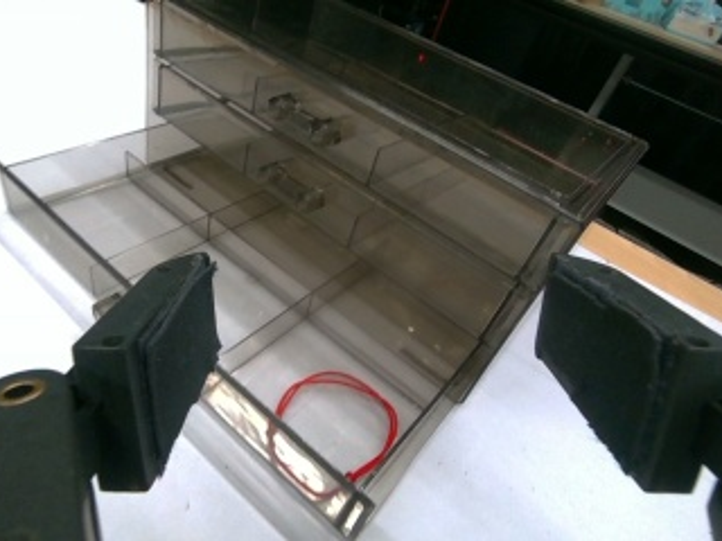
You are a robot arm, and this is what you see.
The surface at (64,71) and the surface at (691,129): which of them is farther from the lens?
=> The surface at (691,129), by depth.
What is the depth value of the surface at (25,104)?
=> It's roughly 31.6 cm from the lens.
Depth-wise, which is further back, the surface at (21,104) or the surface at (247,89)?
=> It's the surface at (21,104).
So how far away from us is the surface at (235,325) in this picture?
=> 22.5 cm, roughly.
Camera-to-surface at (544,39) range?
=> About 128.7 cm.
